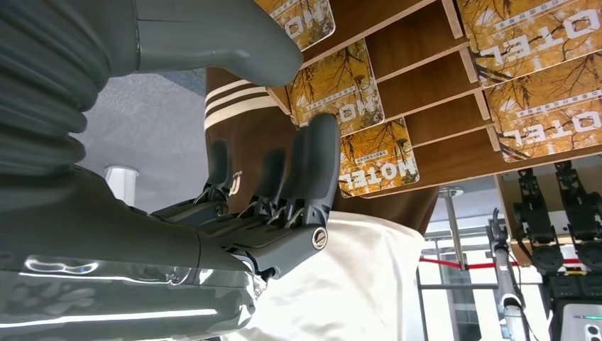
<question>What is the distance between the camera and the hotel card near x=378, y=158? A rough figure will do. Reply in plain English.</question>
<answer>From where the picture was taken, the hotel card near x=378, y=158 is about 7 in away.</answer>
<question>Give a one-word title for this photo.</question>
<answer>Robotics</answer>
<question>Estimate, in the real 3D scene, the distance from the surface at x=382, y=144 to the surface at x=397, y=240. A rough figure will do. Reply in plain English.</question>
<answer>Straight-line distance, the surface at x=382, y=144 to the surface at x=397, y=240: 11 in.</answer>
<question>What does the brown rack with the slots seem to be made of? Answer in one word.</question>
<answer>Wood</answer>
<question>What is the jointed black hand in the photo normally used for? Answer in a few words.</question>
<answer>Grasping and handling objects</answer>
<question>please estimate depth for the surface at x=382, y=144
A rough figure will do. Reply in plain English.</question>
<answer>The distance between the lens and the surface at x=382, y=144 is 7 in.</answer>
